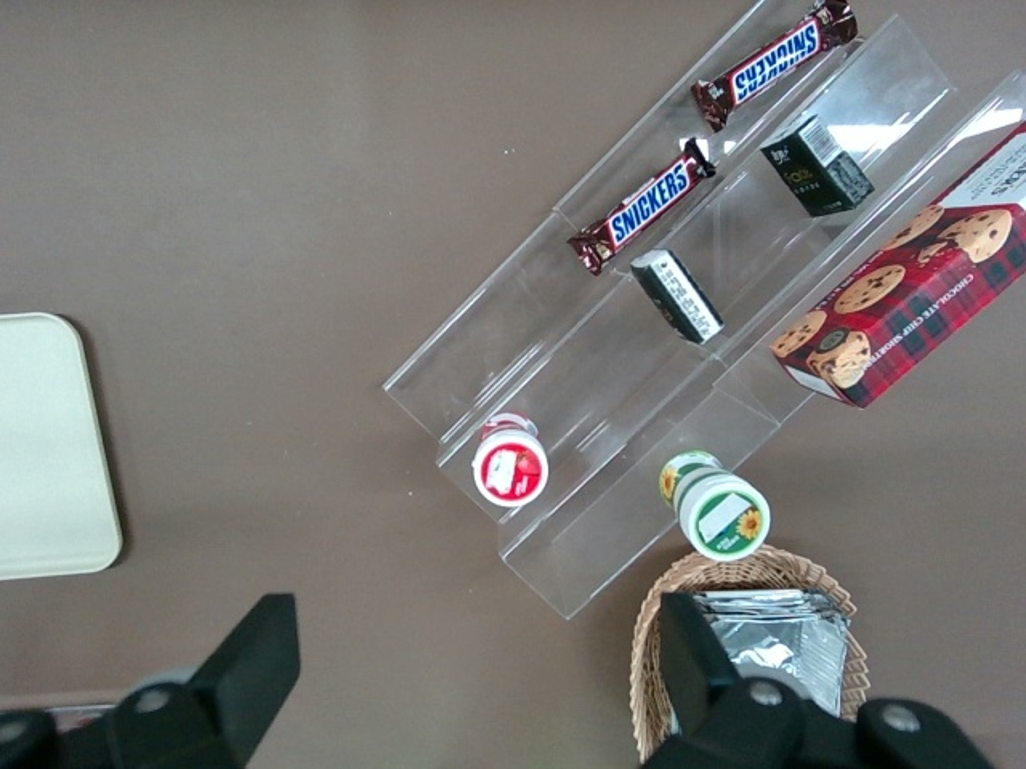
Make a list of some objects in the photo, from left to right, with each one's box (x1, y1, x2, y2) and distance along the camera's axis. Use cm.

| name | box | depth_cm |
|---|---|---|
| clear plastic organizer | [386, 3, 1000, 617] | 61.0 |
| red-lidded white bottle | [471, 413, 548, 508] | 41.4 |
| chocolate bar | [568, 139, 715, 276] | 50.2 |
| wicker basket | [630, 545, 869, 761] | 61.8 |
| chocolate bar | [632, 250, 723, 344] | 43.1 |
| green-lidded white bottle | [659, 450, 771, 561] | 38.5 |
| silver foil package | [694, 590, 850, 716] | 58.5 |
| small black box | [761, 115, 874, 216] | 44.9 |

